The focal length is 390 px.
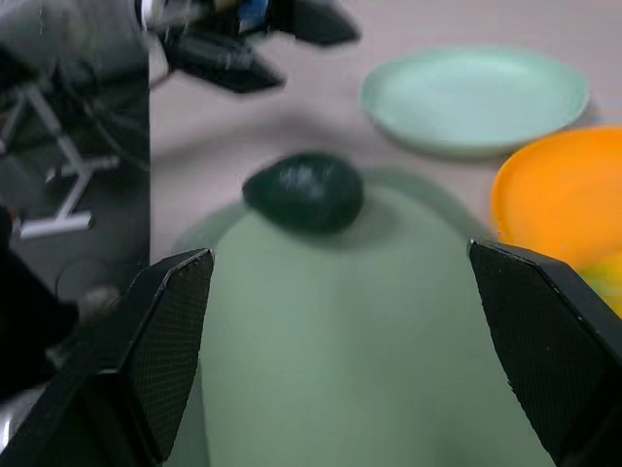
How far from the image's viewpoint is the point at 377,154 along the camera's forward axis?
0.307 metres

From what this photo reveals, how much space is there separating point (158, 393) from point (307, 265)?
0.169 meters

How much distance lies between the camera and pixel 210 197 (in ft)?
0.971

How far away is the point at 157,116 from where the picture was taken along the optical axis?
0.403m

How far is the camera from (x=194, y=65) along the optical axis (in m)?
0.209

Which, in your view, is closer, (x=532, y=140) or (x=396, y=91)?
(x=532, y=140)

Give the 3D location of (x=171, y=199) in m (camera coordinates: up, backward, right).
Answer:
(0.026, -0.301, -0.106)

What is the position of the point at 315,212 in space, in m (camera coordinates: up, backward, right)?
(0.012, -0.233, 0.006)

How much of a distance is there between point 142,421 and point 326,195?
0.593 feet

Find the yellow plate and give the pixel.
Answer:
(559, 199)

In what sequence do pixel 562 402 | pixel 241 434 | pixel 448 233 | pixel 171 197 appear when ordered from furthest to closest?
pixel 171 197, pixel 448 233, pixel 241 434, pixel 562 402

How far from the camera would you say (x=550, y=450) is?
69 mm

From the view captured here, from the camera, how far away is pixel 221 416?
176mm

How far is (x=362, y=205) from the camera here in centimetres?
26.4

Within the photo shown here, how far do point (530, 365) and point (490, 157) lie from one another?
0.803 ft

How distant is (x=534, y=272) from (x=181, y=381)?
72 millimetres

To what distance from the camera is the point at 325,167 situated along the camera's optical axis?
23.6 cm

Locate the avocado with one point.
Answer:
(303, 191)

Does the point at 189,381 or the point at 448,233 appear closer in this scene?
the point at 189,381
